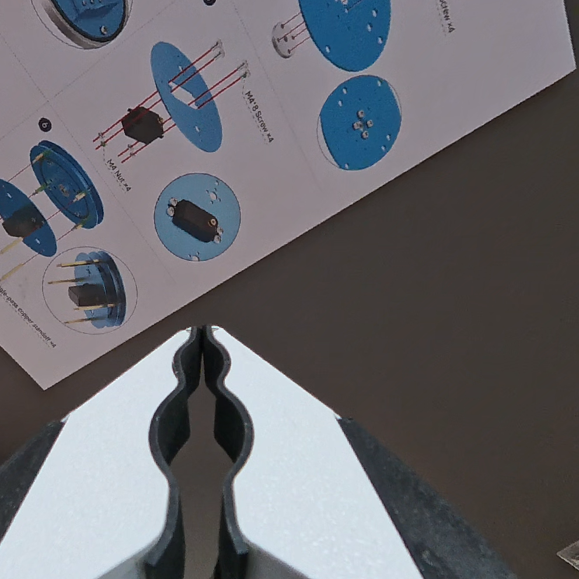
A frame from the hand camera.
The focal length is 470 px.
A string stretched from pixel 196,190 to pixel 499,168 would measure 0.139 meters.
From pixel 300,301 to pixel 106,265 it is 0.100 meters.
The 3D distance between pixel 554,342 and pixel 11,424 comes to 0.314 meters.
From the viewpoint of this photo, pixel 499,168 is 0.248 meters away.
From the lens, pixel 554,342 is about 0.295 meters away.
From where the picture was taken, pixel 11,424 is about 0.240 meters away.
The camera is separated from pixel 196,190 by 0.219 meters.
